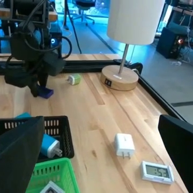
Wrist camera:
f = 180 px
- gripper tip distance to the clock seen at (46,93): 445 millimetres.
